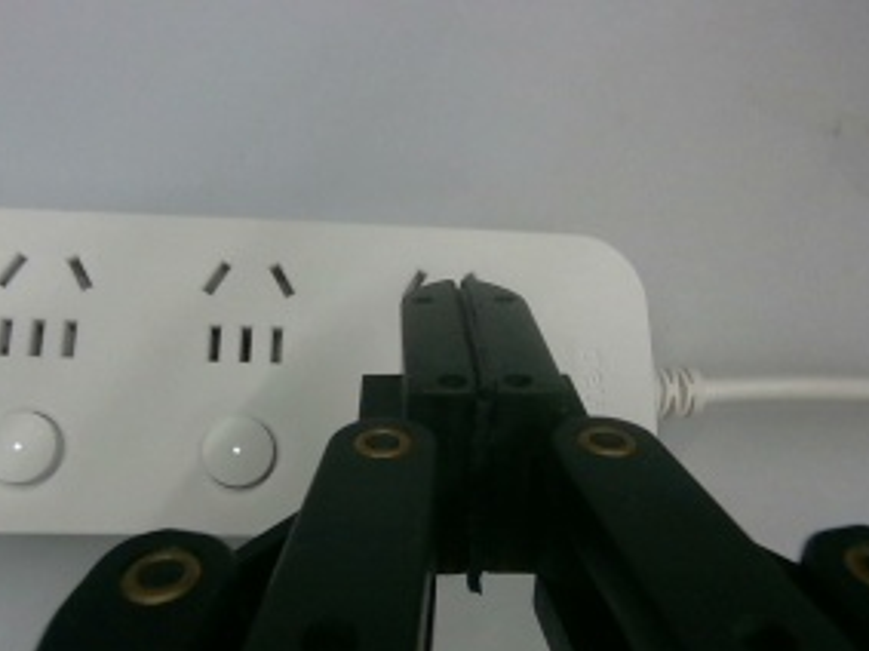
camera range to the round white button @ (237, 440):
0.13 m
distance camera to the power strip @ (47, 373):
0.13 m
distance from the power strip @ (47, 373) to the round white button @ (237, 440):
0.04 m
